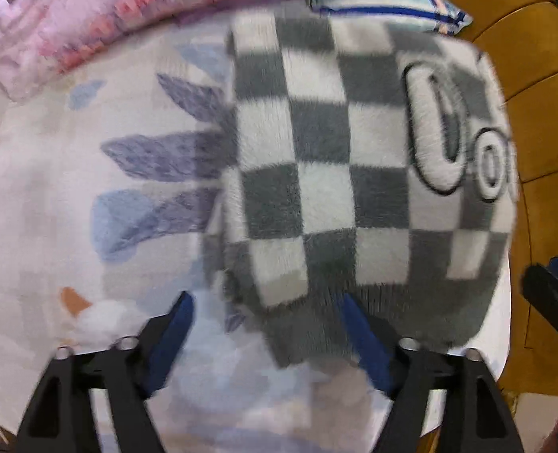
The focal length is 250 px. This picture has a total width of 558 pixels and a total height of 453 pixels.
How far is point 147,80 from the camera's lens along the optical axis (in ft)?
0.514

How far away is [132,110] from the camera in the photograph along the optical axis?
156 millimetres

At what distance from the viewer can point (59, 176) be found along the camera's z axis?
15.1cm

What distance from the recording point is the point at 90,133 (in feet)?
0.506

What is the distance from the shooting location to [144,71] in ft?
0.512

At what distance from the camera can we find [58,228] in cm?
15.0

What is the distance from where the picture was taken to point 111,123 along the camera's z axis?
0.154 m

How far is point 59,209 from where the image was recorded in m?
0.150

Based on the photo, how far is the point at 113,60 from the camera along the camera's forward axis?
15.4 cm
